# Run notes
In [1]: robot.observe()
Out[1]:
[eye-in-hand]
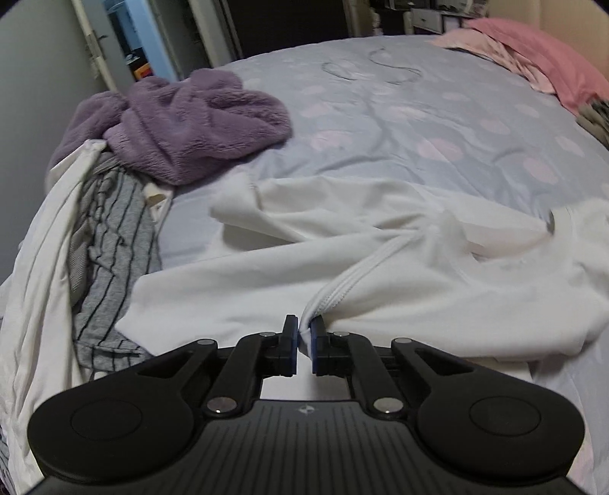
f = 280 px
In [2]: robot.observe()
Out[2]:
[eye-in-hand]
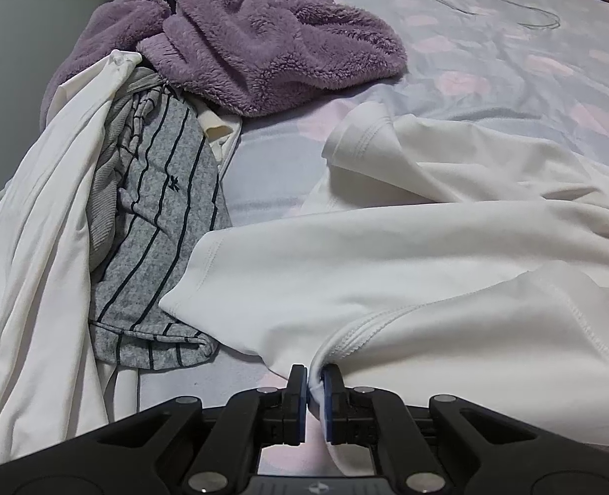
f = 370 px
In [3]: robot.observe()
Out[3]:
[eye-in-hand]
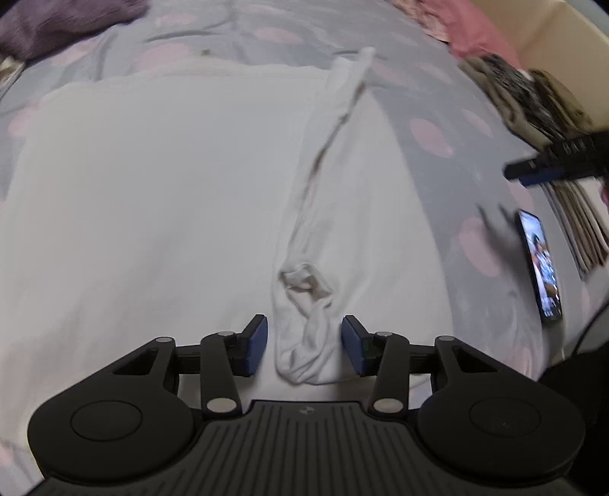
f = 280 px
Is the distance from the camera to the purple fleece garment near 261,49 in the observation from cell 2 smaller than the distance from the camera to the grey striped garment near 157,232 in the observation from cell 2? no
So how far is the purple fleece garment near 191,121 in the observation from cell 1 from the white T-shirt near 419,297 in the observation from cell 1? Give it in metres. around 0.40 m
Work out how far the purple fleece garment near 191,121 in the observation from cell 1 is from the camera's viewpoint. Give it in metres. around 0.38 m
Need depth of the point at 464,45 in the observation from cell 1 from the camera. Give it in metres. around 0.79 m
